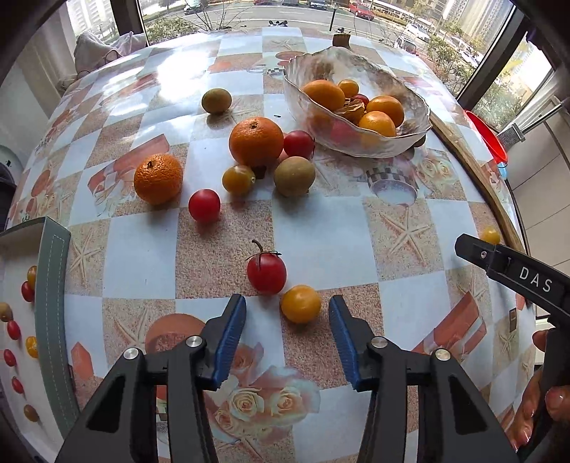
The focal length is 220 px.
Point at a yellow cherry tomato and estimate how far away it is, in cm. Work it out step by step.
Location: (301, 301)
Edges: (280, 304), (320, 304)
Apparent size = 320 - 280 = 40 px
Physical size ≈ 2.2 cm
Depth = focal length * physical size / apparent size = 220 * 2.2 / 40 = 12.1 cm
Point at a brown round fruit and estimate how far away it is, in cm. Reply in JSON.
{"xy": [216, 100], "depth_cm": 15.6}
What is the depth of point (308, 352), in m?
0.119
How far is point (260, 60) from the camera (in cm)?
21.0
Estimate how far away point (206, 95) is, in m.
0.153
